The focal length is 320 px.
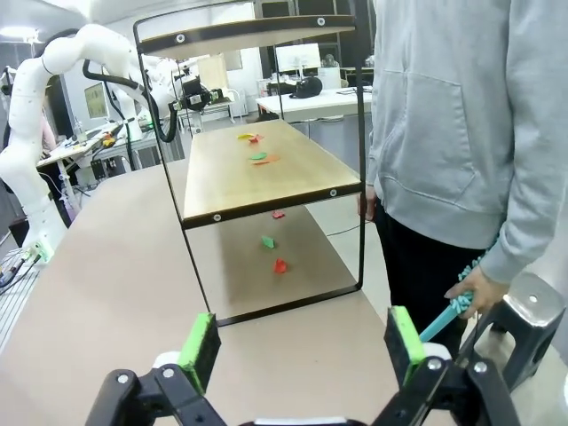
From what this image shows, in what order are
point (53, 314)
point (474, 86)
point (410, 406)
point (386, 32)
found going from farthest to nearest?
point (386, 32) → point (53, 314) → point (474, 86) → point (410, 406)

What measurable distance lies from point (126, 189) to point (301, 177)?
72.0 cm

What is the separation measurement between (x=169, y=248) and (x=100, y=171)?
2.06 m

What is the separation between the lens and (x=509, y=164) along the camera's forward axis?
40.8 centimetres

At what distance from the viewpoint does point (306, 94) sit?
196.7cm

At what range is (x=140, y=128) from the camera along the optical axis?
232.9 centimetres

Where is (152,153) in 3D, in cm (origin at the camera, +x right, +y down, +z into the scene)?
(-116.7, -59.2, 266.7)

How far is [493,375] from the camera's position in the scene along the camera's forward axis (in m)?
0.08

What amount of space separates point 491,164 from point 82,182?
2.74m

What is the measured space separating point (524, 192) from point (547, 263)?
1.56m

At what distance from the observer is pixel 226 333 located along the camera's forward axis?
0.39 meters

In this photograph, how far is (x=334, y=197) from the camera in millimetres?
355

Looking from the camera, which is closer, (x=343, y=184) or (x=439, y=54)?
(x=343, y=184)

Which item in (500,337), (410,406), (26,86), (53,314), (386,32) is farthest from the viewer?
(500,337)

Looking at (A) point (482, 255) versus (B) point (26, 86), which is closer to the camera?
(A) point (482, 255)

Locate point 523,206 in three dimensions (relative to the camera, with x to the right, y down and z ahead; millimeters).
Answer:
(355, -20, 379)

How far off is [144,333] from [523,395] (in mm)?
1277

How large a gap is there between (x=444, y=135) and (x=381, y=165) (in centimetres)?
16.8

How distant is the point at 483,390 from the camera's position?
0.245 ft

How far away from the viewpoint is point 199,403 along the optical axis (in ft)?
0.27

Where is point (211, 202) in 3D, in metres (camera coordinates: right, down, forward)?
(-0.079, -0.019, 0.349)

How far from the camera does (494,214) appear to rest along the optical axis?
449mm
